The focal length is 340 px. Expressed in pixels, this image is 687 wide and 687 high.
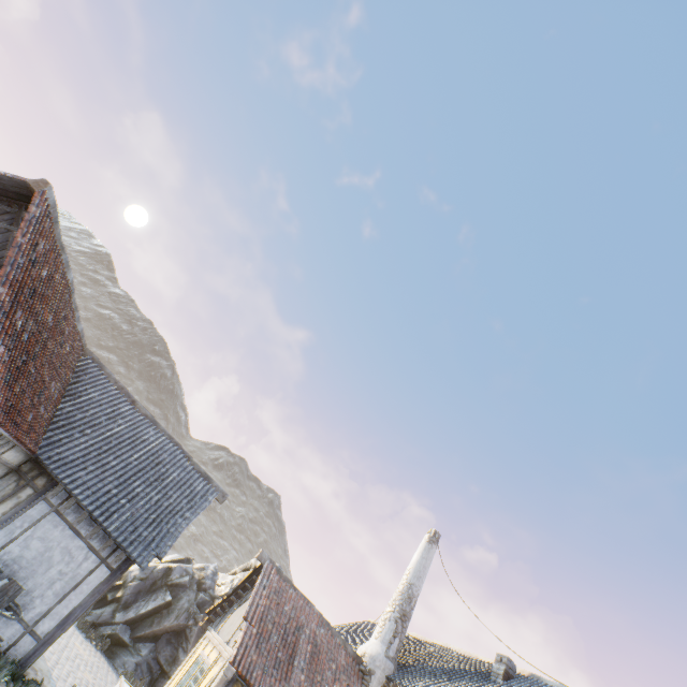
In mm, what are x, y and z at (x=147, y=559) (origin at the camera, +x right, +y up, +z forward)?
(-5356, -5913, 9391)

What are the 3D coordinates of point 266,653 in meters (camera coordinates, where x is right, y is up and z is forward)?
(-2.43, -9.80, 10.87)

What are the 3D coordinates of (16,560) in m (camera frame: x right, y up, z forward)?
(-8.33, -5.54, 8.76)

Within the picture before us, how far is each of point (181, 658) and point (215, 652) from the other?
6358 millimetres

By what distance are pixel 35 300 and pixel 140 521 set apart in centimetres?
666

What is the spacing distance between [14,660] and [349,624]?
17755 mm

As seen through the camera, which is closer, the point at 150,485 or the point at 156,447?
the point at 150,485

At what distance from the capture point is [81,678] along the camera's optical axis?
35.5ft

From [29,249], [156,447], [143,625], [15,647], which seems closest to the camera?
[29,249]

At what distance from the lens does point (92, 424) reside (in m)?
11.0

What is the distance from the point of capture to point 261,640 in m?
11.0

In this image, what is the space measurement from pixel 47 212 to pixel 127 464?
763 centimetres

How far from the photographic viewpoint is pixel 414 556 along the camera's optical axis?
16766 millimetres

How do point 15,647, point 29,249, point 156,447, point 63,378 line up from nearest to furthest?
point 29,249, point 15,647, point 63,378, point 156,447

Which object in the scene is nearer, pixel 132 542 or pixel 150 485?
pixel 132 542

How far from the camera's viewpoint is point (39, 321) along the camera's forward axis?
25.2ft

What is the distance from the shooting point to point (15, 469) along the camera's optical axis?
9367 millimetres

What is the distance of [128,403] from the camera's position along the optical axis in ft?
41.6

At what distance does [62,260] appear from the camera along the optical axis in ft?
28.3

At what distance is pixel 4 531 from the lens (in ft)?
29.1

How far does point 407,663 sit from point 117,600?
13.7m

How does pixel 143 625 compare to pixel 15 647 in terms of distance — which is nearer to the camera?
pixel 15 647

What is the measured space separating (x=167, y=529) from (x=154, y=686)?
10.7 meters
